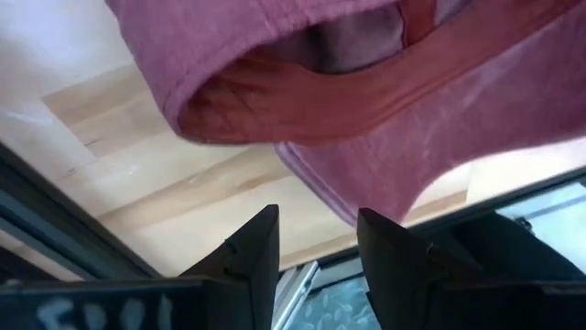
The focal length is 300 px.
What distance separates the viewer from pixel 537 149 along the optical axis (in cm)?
20.8

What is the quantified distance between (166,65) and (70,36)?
0.07 m

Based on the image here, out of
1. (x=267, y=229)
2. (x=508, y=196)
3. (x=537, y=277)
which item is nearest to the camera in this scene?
(x=267, y=229)

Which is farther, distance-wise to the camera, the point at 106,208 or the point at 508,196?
the point at 508,196

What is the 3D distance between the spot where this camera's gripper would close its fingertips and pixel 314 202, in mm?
94

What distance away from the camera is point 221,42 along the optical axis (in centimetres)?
7.2

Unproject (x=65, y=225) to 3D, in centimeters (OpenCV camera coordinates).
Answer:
(-12.6, 3.1, 16.1)

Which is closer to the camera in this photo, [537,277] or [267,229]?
[267,229]

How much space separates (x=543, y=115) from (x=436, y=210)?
101 mm

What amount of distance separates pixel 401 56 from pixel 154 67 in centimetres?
11.0

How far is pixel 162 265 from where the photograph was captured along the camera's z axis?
0.22 m

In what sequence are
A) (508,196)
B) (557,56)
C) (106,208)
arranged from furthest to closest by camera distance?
(508,196), (106,208), (557,56)

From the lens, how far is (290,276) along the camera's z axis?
24.4 centimetres

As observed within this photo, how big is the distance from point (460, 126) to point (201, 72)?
0.520 feet

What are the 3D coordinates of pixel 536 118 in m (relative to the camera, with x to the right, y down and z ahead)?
(0.132, -0.027, 0.161)

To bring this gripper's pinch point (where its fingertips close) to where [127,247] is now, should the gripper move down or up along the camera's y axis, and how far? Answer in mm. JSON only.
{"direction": "down", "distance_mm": 34}

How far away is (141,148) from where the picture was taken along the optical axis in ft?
0.50

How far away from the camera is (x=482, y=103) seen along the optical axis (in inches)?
6.45

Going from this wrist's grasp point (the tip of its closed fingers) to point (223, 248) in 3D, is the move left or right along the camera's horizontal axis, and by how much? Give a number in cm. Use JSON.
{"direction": "left", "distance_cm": 2.8}

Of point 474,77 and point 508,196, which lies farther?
point 508,196

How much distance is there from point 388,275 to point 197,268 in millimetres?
49

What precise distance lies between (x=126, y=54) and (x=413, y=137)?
149mm

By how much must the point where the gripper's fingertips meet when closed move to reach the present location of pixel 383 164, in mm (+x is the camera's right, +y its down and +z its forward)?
(39, -21, 55)

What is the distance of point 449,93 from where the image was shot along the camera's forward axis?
0.514 feet

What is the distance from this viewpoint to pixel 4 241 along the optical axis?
0.16m

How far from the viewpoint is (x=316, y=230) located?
0.22 meters

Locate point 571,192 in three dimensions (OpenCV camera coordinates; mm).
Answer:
(235, 21, 249)
